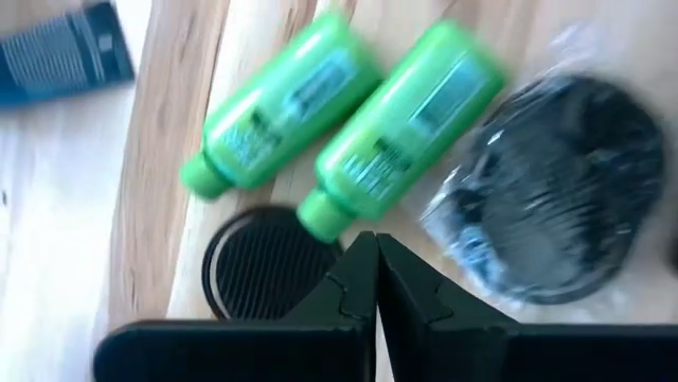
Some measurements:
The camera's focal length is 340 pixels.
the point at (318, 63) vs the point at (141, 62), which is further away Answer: The point at (141, 62)
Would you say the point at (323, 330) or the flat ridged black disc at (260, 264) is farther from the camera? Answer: The flat ridged black disc at (260, 264)
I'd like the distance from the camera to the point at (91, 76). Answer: 7.2 inches
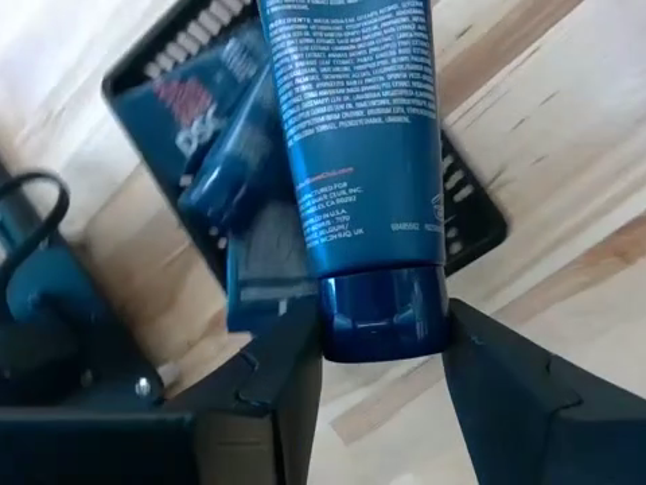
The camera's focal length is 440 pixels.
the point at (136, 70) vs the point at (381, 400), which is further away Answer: The point at (381, 400)
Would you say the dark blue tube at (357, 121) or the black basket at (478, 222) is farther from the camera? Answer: The black basket
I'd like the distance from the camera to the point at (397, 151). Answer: 3.6 inches
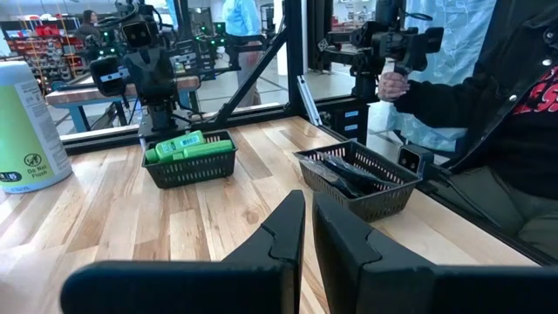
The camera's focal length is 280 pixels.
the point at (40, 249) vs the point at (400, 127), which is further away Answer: The point at (400, 127)
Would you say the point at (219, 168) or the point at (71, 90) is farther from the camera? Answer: The point at (71, 90)
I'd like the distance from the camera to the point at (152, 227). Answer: 15.5 inches
